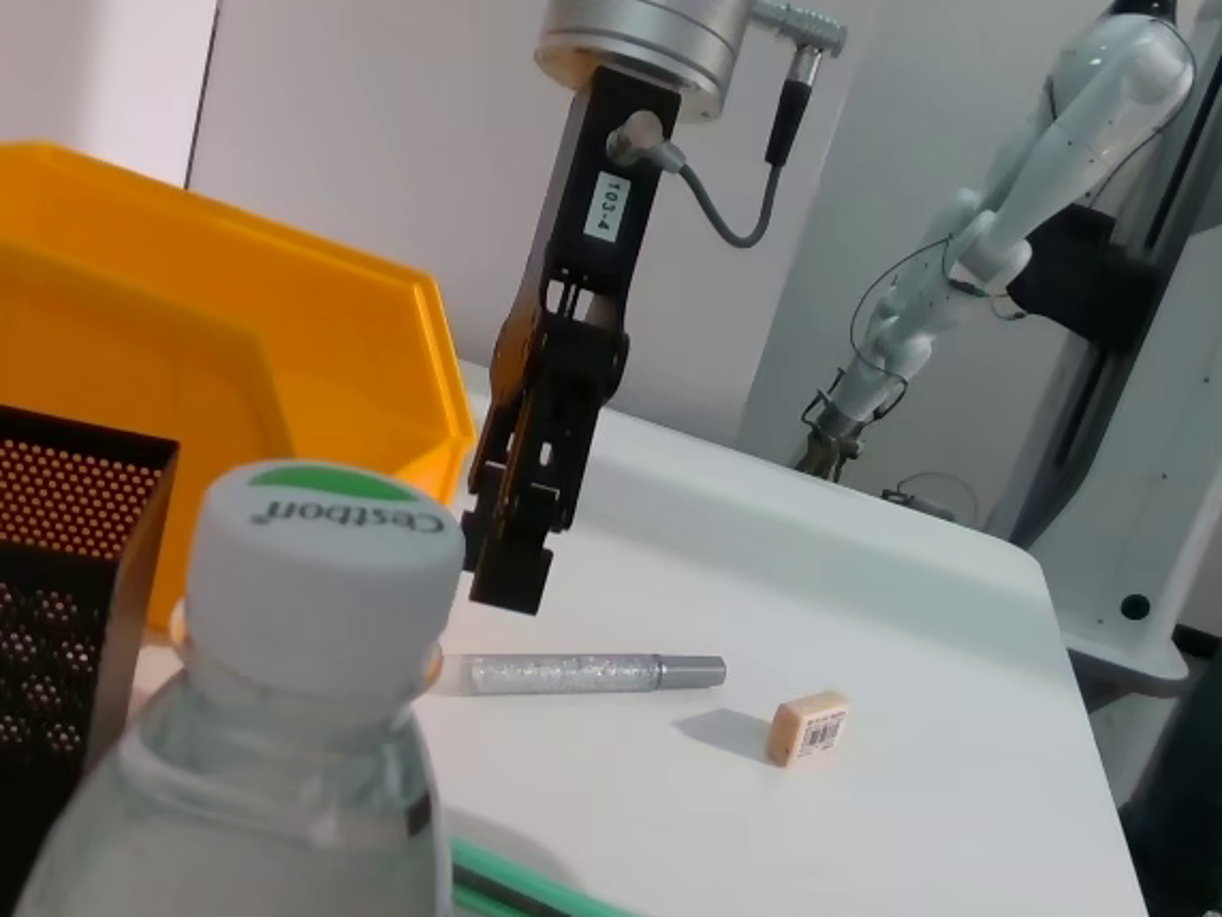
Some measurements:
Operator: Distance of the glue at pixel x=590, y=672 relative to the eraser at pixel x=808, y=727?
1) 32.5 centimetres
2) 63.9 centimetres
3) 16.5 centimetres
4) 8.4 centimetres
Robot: 4
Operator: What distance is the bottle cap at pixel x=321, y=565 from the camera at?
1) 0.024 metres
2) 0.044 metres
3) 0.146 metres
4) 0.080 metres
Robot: 3
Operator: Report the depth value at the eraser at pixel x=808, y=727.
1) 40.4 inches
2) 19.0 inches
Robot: 2
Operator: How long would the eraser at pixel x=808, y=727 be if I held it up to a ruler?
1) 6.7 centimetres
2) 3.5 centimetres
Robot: 2
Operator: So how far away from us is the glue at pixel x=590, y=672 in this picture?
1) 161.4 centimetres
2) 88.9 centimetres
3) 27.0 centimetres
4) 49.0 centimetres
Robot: 4
